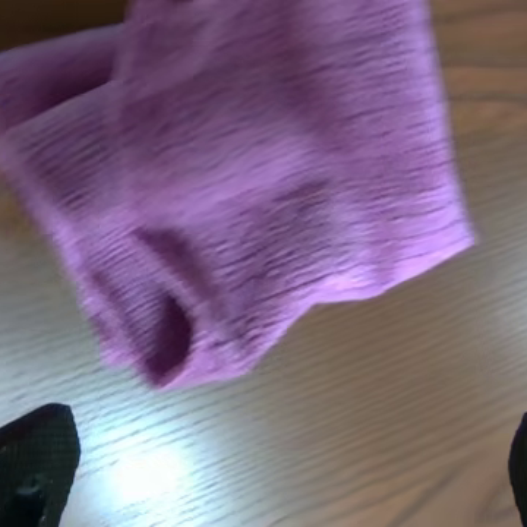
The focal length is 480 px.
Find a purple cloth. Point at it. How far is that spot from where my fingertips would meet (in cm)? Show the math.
Where the fingertips would meet: pixel (284, 433), depth ≈ 9.5 cm
Purple cloth: pixel (223, 148), depth ≈ 13.9 cm
Forward = object depth - fingertip depth = 13.9 - 9.5 = 4.4 cm
Right of the fingertips ≈ -1.8 cm
Down from the fingertips ≈ -6.8 cm
Total distance = sqrt(forward^2 + right^2 + down^2) = sqrt(4.4^2 + (-1.8)^2 + (-6.8)^2) = 8.3 cm
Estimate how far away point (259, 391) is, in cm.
20.7
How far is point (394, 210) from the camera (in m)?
0.165
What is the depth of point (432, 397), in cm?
25.3
